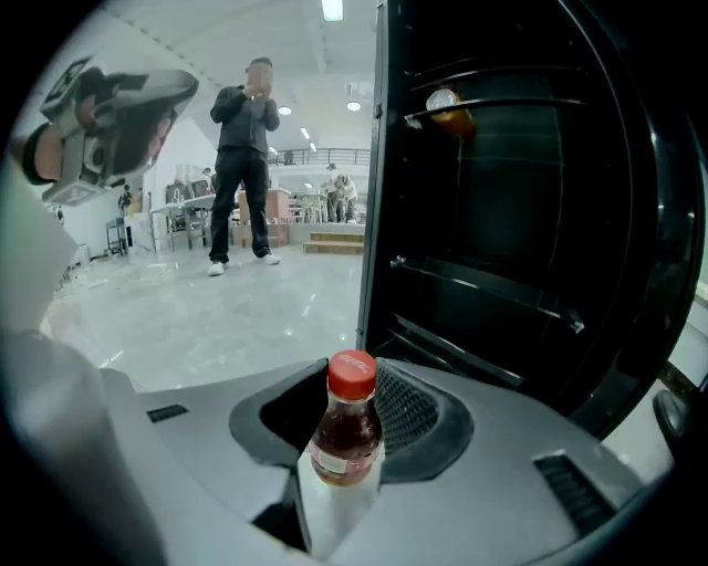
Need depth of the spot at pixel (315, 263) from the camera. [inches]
52.2 inches.
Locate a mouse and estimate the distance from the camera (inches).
Mouse not found.
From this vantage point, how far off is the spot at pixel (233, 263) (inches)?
48.5 inches.
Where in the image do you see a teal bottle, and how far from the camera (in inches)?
No teal bottle in this image.
